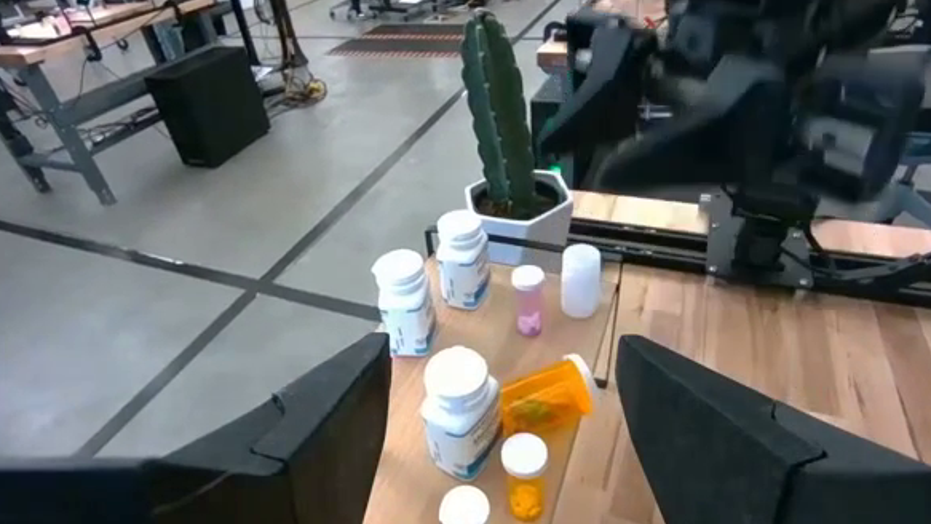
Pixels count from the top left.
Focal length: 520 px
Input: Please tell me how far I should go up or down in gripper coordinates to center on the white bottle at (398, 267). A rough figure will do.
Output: Move 85 millimeters down.
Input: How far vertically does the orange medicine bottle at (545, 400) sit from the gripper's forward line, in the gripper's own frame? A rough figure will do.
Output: Just 156 millimeters down.
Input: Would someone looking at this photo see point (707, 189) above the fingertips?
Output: Yes.
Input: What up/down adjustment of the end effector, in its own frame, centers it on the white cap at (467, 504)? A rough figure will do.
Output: I'd say 159 millimeters down.
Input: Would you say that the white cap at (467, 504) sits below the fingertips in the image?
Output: Yes.
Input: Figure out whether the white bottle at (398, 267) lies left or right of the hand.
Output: I'd say left.
